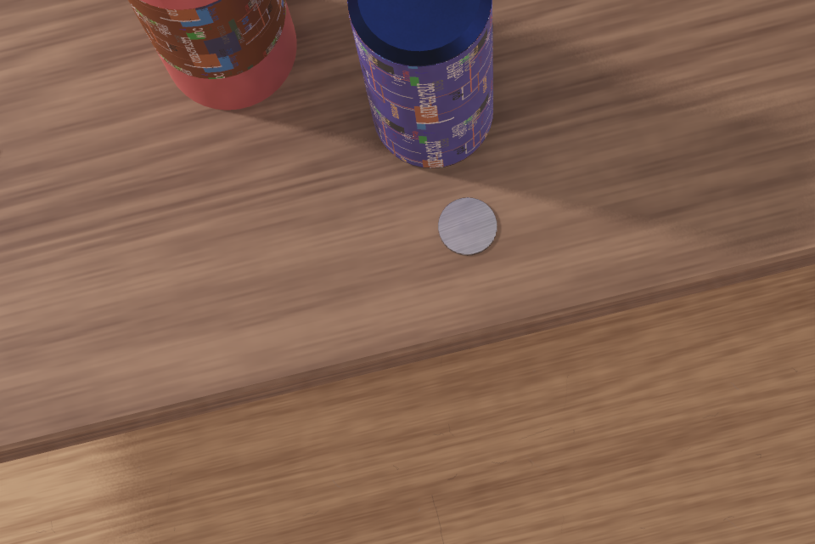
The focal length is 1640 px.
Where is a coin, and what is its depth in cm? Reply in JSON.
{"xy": [467, 226], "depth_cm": 71.2}
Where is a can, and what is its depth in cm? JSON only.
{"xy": [427, 75], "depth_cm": 60.4}
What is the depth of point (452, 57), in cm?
59.4
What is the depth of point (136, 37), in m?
0.743
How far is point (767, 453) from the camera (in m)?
1.356
